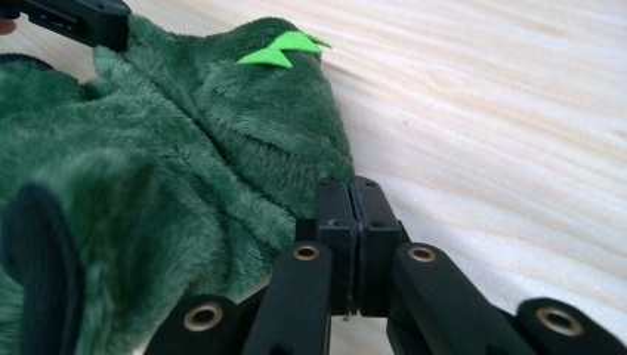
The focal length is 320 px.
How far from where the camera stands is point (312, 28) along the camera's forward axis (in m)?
0.204

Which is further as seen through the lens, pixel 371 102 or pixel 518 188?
pixel 371 102

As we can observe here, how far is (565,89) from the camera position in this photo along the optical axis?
0.153 m

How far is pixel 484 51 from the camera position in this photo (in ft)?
0.569

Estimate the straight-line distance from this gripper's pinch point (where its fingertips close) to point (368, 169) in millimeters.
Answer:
39

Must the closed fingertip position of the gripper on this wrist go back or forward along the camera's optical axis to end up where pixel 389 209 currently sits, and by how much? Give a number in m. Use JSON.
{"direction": "back", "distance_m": 0.030}

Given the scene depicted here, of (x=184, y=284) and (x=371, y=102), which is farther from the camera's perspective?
(x=371, y=102)

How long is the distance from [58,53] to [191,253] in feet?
0.770

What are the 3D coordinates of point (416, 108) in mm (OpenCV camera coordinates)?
(51, -34, 160)

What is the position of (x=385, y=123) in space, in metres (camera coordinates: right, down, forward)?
(0.035, -0.026, 0.158)

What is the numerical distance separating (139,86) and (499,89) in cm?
16.4

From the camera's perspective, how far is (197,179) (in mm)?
102

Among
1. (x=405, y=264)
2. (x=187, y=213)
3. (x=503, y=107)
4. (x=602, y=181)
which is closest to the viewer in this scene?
(x=405, y=264)

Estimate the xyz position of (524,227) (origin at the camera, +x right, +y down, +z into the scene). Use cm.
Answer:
(8.1, 1.9, 12.3)

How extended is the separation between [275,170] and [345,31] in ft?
0.443

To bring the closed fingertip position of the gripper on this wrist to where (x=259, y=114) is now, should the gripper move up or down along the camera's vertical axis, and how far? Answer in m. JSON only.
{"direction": "up", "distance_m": 0.026}

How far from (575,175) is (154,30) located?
0.625 feet

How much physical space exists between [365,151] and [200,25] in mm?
157

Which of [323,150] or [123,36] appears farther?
[123,36]

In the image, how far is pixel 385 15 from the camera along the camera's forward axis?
201 mm

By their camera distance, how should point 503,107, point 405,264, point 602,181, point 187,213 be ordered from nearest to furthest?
point 405,264
point 187,213
point 602,181
point 503,107

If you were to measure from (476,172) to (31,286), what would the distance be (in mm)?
150

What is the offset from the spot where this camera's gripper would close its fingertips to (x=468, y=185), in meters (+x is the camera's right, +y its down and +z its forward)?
(0.056, -0.003, 0.023)

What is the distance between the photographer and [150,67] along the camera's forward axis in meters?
0.131

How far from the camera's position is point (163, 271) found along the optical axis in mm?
84

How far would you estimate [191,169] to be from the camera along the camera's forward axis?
0.339 ft

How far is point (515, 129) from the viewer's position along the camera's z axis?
146 millimetres
